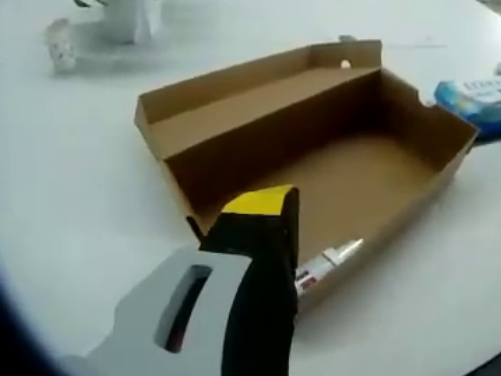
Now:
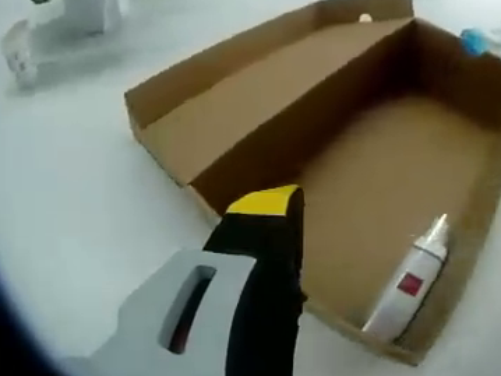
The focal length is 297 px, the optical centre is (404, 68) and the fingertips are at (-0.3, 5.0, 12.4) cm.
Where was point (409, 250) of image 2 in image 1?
[317, 257]
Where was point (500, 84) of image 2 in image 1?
[449, 133]
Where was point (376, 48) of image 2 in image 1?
[337, 89]
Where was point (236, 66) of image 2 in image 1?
[233, 91]
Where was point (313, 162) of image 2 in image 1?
[270, 178]
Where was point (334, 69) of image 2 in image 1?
[291, 102]
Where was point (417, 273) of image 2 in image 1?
[320, 281]
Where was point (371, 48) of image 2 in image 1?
[332, 89]
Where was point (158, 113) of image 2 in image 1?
[160, 116]
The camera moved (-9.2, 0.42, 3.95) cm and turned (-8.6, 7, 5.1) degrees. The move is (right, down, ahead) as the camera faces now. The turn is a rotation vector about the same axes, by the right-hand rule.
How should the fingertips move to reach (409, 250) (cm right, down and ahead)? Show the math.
Same point in image 1: (317, 257)
Lens distortion: too large to triangulate
Estimated depth: about 19.1 cm
Right of the camera: about 0.4 cm
Down from the camera: about 13.6 cm
Offset = (right, down, depth) - fingertips = (0.4, 13.6, 19.1) - (-0.3, 5.0, 12.4) = (0.7, 8.6, 6.7) cm
If I closed now, would that point be between the fingertips? no
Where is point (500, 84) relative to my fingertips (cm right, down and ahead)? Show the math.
Same point in image 1: (449, 133)
Lens distortion: small
Without the rotation = (449, 133) rotated by (8.6, -7, -5.1) degrees = (415, 84)
Shift in x = 415 - 500 = -85 px
Pixels from centre = 415 - 404 = 11 px
Depth = (focal length * move right - pixels from centre * move ahead) / shift = (297 * (-9.2) - 11 * 3.95) / (-85) = (-2732.4 - 43.45) / (-85) = -2775.85 / (-85) = 32.7 cm
Right of the camera: about 10.9 cm
Down from the camera: about 1.8 cm
Offset = (right, down, depth) - fingertips = (10.9, 1.8, 32.7) - (-0.3, 5.0, 12.4) = (11.2, -3.2, 20.3) cm
If I closed now, would that point be between the fingertips? no
